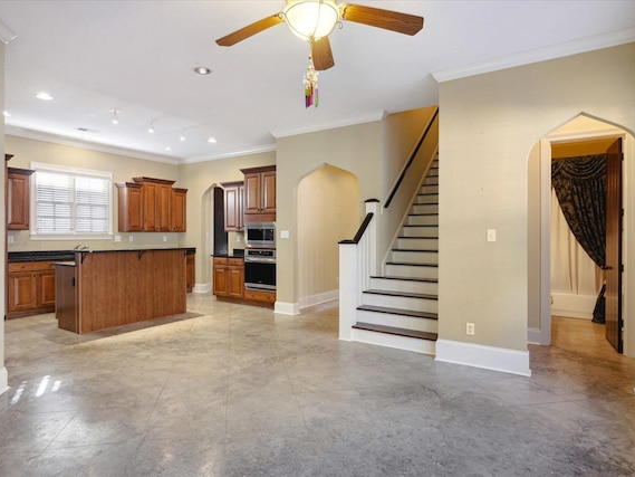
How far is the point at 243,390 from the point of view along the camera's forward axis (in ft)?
10.2

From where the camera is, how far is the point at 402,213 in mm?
5843

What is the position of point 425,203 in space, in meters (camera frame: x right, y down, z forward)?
(1.78, -0.57, 6.22)

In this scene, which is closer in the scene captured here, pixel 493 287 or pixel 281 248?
pixel 493 287

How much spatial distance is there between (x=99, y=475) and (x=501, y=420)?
2532 mm

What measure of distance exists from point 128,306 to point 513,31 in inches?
217

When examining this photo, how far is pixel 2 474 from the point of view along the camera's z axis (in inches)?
79.4

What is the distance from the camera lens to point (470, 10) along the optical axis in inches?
110

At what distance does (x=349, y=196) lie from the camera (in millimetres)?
8029

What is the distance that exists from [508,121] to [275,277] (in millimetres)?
4301

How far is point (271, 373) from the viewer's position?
3502 millimetres

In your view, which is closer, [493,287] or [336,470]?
[336,470]

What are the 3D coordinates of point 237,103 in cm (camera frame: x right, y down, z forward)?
(-103, -172, 479)

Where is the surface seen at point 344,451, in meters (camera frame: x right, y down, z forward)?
(0.16, 1.28, 2.25)

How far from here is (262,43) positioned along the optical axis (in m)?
3.25

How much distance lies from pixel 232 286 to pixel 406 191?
3602 mm

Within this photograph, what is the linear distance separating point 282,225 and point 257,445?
4.25 metres

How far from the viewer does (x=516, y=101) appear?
3.54 meters

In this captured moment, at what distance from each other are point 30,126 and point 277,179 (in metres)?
4.01

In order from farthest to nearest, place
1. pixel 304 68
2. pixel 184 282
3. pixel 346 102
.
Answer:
pixel 184 282 > pixel 346 102 > pixel 304 68

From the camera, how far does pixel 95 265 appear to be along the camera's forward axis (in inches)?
193

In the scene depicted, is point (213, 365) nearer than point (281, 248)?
Yes

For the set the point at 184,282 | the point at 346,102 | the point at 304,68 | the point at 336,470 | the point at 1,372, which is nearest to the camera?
the point at 336,470
